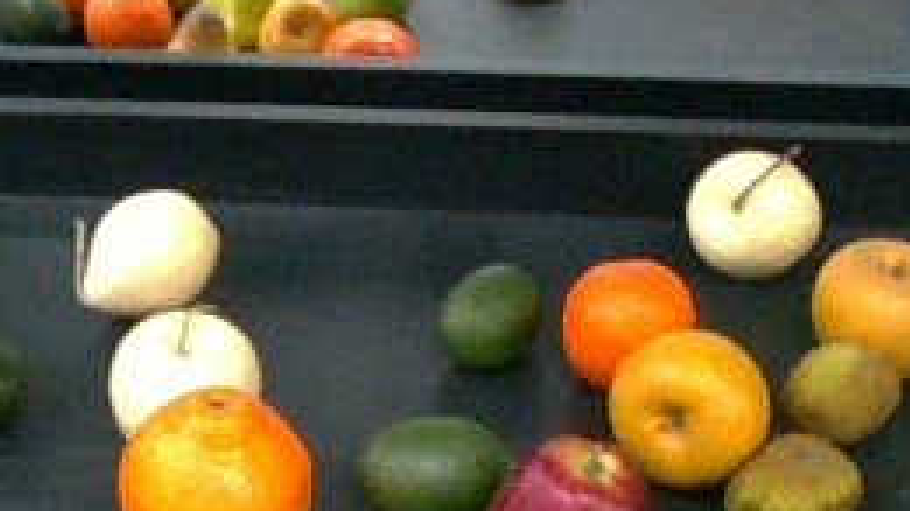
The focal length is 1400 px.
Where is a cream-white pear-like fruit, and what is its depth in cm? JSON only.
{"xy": [148, 250], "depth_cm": 88.6}
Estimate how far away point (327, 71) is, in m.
1.13
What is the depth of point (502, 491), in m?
0.68
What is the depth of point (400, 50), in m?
1.23
